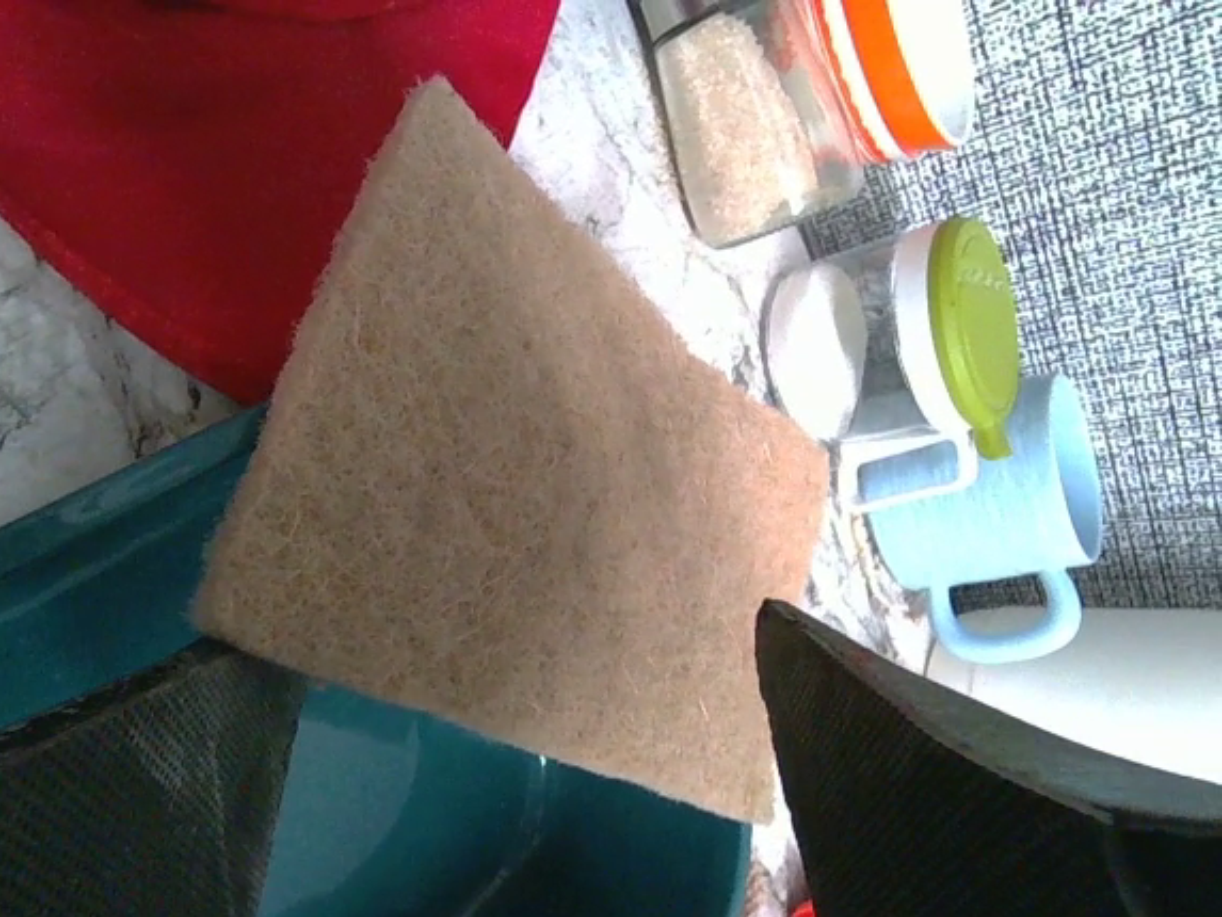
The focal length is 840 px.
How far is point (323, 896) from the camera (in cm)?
19.6
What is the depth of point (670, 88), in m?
0.302
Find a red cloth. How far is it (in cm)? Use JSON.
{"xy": [171, 148], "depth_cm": 17.0}
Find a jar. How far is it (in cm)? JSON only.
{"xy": [892, 335], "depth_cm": 32.5}
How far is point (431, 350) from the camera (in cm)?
13.4
